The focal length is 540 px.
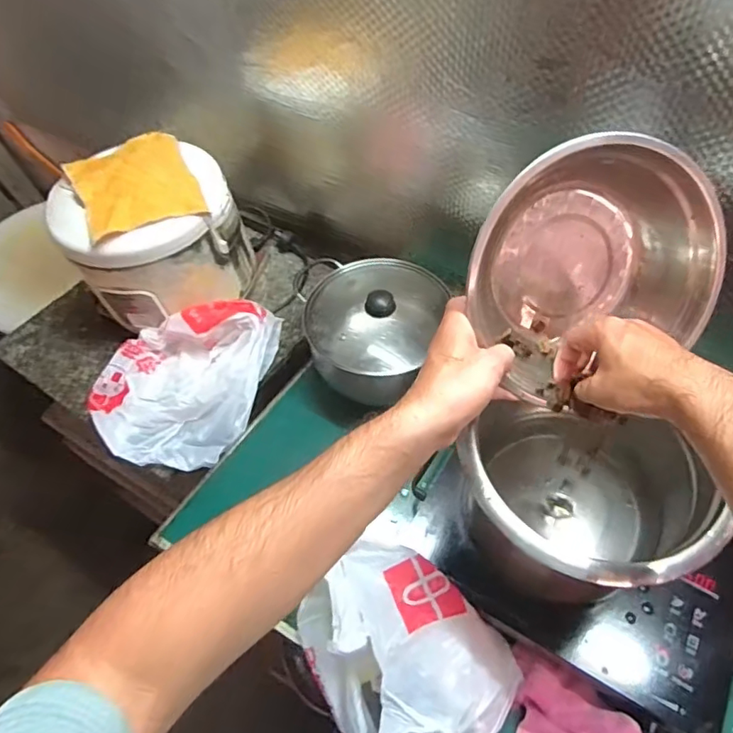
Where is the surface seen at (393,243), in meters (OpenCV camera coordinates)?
(0.059, -0.242, 1.050)

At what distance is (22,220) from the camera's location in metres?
1.285

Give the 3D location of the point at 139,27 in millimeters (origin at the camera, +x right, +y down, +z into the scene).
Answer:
(-600, -919, 1534)

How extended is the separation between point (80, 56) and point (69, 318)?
0.984 metres

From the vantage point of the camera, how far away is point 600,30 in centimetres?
52.8

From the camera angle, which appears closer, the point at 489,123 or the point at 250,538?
the point at 250,538

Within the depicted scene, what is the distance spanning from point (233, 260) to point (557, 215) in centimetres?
60.8

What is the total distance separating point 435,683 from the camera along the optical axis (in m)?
0.561

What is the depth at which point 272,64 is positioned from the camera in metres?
0.848

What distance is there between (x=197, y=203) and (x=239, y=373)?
10.63 inches

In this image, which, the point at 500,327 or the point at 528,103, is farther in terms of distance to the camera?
the point at 528,103

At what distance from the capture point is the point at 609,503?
64.0cm

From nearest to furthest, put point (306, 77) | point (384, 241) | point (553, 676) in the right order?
1. point (553, 676)
2. point (306, 77)
3. point (384, 241)

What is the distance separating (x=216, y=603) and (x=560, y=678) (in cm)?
46.9

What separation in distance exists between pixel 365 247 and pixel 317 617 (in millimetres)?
730

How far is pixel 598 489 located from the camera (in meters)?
0.644

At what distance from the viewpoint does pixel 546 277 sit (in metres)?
0.519

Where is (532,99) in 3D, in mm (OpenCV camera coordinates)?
(203, -322, 622)

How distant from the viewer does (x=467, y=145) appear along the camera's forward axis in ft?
2.378

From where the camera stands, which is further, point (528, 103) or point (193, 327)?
point (193, 327)

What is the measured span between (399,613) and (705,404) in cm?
41.5

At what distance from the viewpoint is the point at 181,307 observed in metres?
0.910

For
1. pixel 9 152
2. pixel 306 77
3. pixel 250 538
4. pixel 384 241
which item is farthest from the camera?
pixel 9 152
